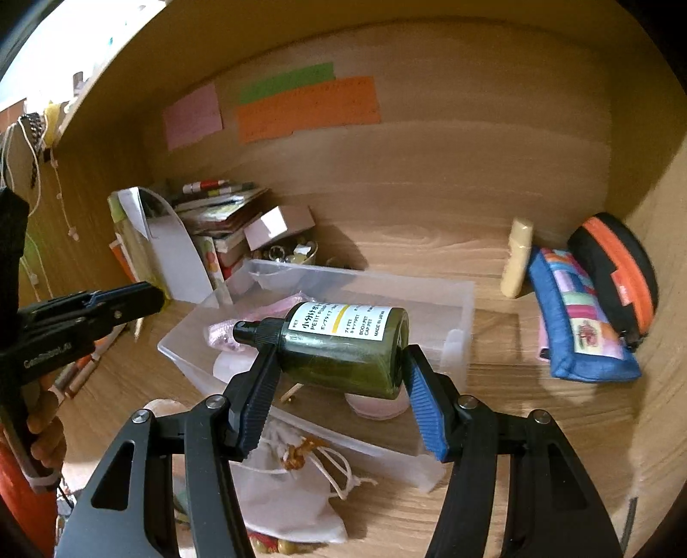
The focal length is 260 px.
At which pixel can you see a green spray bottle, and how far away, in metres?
(343, 350), 0.101 metres

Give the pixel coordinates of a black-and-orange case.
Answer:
(618, 266)

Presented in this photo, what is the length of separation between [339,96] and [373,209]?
157 mm

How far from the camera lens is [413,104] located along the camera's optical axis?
0.245m

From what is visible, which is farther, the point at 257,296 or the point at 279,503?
the point at 257,296

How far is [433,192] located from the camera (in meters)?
0.301

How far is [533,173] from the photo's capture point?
0.235m

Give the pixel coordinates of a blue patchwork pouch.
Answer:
(575, 326)

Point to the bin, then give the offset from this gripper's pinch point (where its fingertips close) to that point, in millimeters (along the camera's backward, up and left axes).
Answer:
[455,309], offset (-101, 15, -107)

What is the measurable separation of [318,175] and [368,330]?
29.2 cm

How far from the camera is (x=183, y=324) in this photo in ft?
0.761

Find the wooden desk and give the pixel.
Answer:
[562,468]

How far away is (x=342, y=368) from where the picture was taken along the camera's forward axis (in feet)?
0.334

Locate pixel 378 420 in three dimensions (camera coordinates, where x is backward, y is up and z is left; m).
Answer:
(-0.195, -0.109, -0.032)

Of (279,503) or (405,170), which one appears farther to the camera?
(405,170)

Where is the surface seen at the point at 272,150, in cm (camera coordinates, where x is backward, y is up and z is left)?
(-33.5, 19.2, 9.5)

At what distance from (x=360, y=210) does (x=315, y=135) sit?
11.9cm

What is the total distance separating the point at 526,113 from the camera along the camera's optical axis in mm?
197

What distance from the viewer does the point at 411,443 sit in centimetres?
17.9

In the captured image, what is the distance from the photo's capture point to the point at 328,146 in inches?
12.16

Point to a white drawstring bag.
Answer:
[287, 493]

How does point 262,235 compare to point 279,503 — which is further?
point 262,235

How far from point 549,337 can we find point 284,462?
9.27 inches
